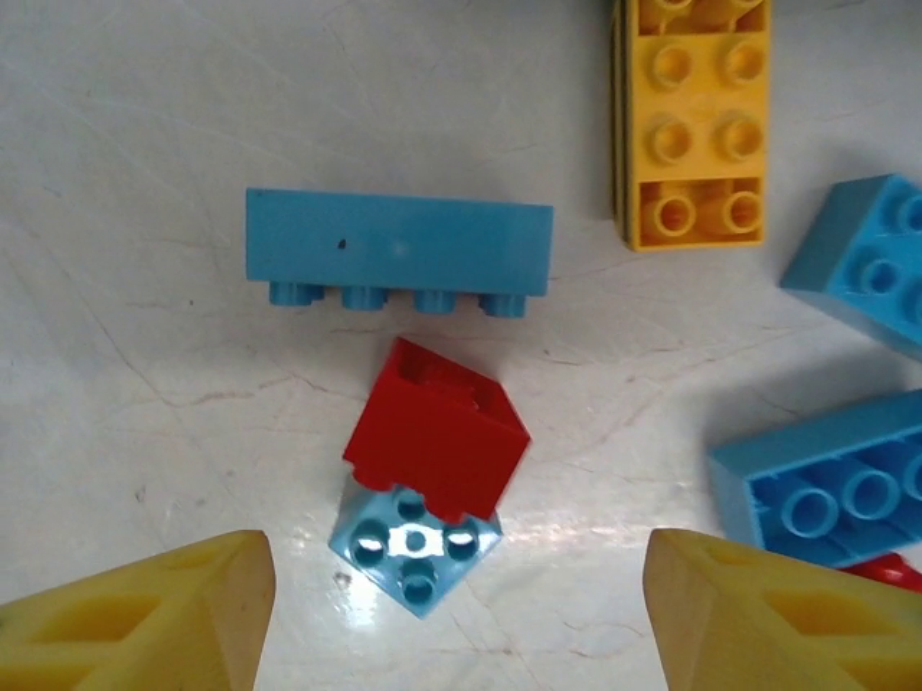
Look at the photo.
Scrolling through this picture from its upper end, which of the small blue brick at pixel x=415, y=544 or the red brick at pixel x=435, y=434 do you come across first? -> the red brick
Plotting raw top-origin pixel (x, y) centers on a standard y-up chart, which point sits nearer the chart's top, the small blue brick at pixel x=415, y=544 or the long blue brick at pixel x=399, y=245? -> the small blue brick
